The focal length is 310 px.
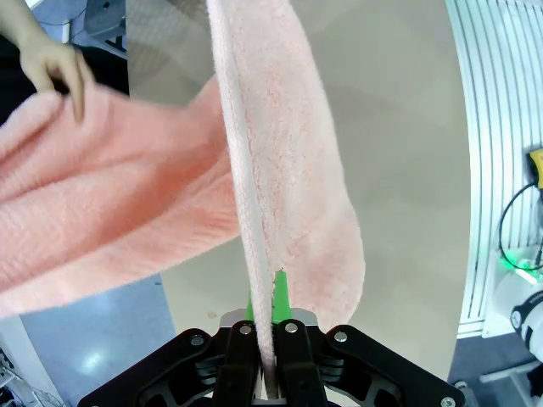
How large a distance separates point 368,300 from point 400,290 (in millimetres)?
61

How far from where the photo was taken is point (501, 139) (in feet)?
1.725

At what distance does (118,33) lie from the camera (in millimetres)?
1048

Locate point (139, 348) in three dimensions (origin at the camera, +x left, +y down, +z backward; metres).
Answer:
(0.922, 0.984, -1.873)

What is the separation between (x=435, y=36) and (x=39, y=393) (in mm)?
4552

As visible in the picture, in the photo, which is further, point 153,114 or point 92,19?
point 92,19

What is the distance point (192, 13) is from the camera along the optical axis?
47.3 centimetres

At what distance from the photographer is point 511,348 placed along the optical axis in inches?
53.29

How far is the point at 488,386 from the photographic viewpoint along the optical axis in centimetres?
142.5

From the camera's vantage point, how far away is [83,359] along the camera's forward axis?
6.850 feet

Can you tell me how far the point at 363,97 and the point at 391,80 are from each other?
5.5cm

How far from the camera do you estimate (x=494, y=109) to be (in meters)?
0.515

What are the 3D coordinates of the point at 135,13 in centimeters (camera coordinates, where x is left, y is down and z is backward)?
(27.6, -39.8, -49.5)

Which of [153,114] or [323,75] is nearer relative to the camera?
[153,114]

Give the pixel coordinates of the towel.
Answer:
[280, 170]

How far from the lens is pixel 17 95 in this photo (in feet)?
1.007

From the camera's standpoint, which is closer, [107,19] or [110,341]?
[107,19]

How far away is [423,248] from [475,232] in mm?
221
